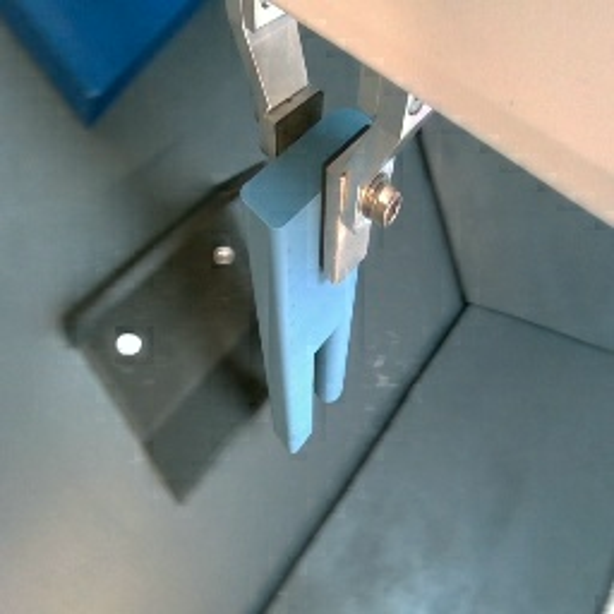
more remote of point (478, 296) and point (260, 423) - Point (478, 296)
more remote of point (456, 334) and point (358, 540) - Point (456, 334)
more remote of point (111, 164) and point (572, 473) - Point (572, 473)
depth reading for point (286, 317) - 6.0 inches
Distance (point (358, 540), point (456, 334)) - 7.8 inches
